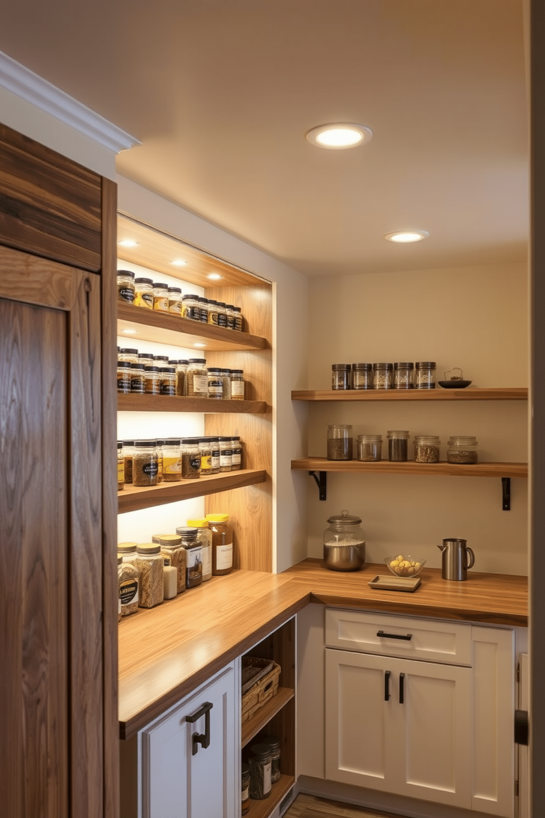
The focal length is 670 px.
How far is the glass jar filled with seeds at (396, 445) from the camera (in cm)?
329.5
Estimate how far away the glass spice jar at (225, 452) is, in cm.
301.0
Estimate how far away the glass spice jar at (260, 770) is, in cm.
263.1
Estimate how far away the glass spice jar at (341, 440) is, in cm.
336.9
